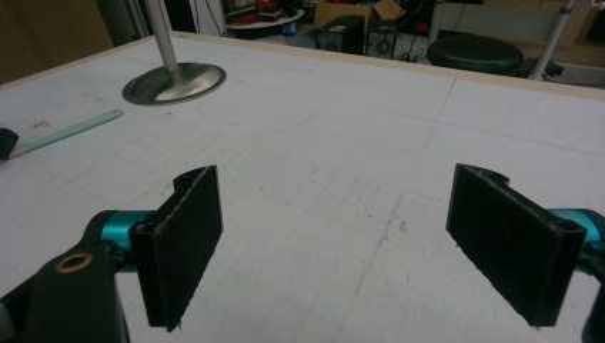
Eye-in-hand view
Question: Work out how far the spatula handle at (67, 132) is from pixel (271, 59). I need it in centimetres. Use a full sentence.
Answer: The segment joining the spatula handle at (67, 132) and pixel (271, 59) has a length of 30.7 centimetres.

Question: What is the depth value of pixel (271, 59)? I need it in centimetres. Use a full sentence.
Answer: Pixel (271, 59) has a depth from the camera of 51.6 centimetres.

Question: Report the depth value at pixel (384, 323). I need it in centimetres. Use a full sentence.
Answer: Judging by eye, pixel (384, 323) is 17.1 centimetres from the camera.

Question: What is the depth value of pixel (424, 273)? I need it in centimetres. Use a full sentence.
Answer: Measured from the camera, pixel (424, 273) is 19.4 centimetres away.

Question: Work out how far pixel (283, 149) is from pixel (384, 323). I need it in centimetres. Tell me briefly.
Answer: Straight-line distance, pixel (283, 149) to pixel (384, 323): 18.5 centimetres.

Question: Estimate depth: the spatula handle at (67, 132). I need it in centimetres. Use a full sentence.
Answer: The range from the camera to the spatula handle at (67, 132) is 35.8 centimetres.

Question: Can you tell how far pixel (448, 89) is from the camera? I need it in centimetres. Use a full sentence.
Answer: Looking through the camera, pixel (448, 89) is about 39.8 centimetres away.

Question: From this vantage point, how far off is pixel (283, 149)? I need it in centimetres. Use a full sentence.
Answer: From the lens, pixel (283, 149) is about 30.8 centimetres away.

